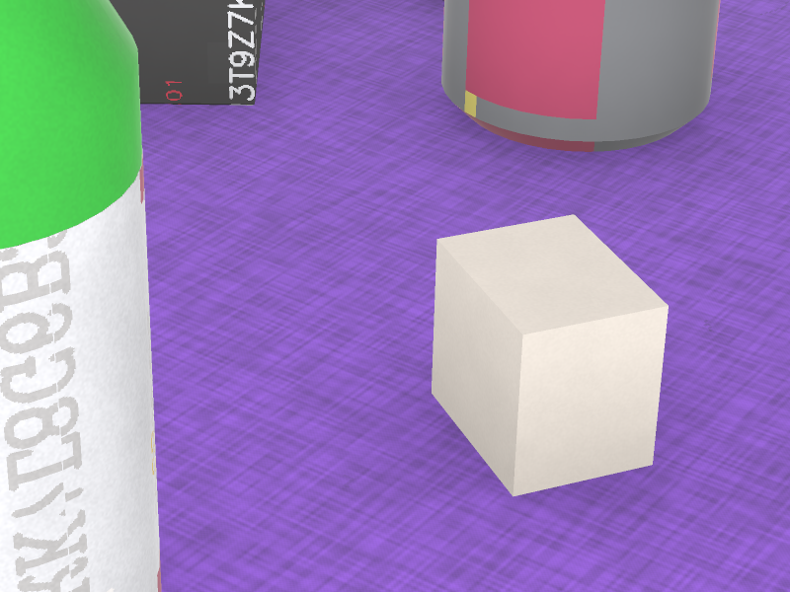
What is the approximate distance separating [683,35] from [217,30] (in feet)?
0.425

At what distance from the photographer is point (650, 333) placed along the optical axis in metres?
0.428

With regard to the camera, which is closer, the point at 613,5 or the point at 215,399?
the point at 215,399

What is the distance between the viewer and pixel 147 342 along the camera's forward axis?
34.5 centimetres

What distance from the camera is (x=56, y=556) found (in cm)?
33.7

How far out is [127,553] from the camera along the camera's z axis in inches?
13.81

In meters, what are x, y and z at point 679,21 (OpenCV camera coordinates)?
(0.076, -0.074, 0.560)

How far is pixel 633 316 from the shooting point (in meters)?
0.424

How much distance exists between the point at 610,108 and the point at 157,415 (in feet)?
0.563

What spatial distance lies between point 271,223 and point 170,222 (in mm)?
26

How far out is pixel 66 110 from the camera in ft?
0.996

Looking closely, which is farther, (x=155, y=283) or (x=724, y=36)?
(x=724, y=36)

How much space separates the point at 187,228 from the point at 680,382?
137 millimetres

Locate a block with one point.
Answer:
(547, 352)

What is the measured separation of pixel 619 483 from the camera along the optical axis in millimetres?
439

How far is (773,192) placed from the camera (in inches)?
21.97

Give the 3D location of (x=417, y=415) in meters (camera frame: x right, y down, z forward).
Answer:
(0.005, 0.026, 0.460)

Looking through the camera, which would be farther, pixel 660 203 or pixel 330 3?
pixel 330 3
